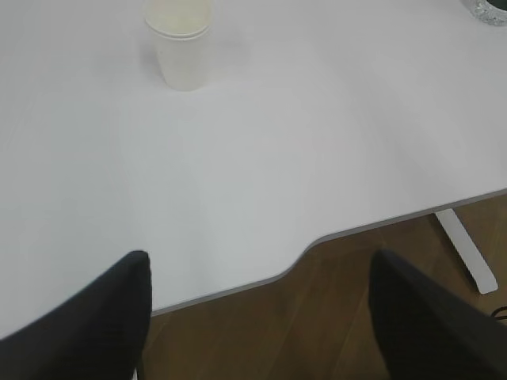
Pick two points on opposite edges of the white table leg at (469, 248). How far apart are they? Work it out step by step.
True size: about 6.3 cm
Opposite edges: (458, 255), (476, 245)
Size in the image = sqrt((476 - 458)^2 + (255 - 245)^2) = 21 px
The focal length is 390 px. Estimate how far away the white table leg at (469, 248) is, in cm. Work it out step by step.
Depth = focal length * true size / size in the image = 390 * 6.3 / 21 = 117.0 cm
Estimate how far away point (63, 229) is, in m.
0.37
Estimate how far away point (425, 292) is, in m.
0.09
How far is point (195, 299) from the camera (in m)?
0.35
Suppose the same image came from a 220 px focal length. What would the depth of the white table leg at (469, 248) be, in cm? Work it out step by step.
Depth = focal length * true size / size in the image = 220 * 6.3 / 21 = 66.0 cm
